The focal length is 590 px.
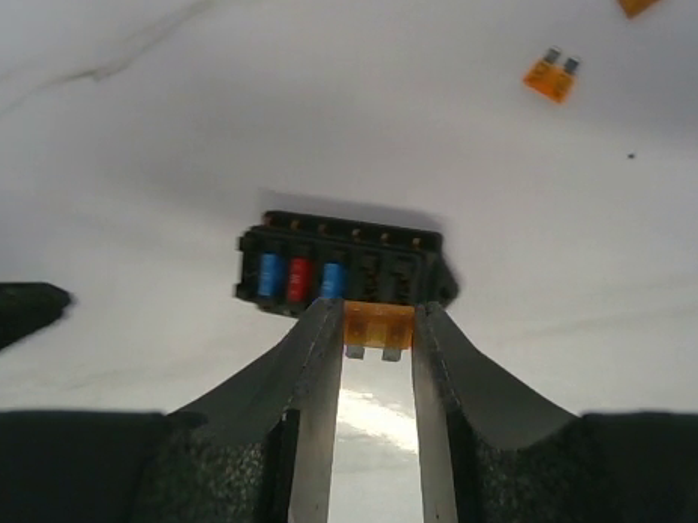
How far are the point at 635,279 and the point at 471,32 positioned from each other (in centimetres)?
12.9

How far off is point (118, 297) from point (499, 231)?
232 millimetres

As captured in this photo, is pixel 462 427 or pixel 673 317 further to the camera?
pixel 673 317

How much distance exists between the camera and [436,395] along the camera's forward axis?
0.287ft

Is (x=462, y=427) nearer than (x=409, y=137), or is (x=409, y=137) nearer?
(x=462, y=427)

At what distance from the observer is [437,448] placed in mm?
85

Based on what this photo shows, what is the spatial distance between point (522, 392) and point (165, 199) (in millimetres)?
291

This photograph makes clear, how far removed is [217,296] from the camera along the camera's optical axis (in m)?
0.33

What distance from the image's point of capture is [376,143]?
0.929 feet

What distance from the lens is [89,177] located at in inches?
14.36

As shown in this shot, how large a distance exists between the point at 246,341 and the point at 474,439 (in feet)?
0.90

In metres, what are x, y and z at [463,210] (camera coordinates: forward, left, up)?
(0.268, -0.053, 0.024)

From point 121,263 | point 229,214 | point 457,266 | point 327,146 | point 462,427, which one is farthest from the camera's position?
point 121,263

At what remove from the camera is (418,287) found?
25.5 centimetres

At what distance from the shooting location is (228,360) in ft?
1.10

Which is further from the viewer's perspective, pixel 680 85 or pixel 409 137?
pixel 409 137

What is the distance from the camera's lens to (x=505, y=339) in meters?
0.27

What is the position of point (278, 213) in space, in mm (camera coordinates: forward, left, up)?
(302, 35, 25)

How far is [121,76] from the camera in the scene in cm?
34.6

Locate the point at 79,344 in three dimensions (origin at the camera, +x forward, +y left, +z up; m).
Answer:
(0.383, 0.168, -0.052)

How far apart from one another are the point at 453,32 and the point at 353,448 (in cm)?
20.9

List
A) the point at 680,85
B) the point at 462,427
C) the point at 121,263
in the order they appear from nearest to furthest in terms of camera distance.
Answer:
1. the point at 462,427
2. the point at 680,85
3. the point at 121,263

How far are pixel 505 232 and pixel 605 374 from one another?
75 mm
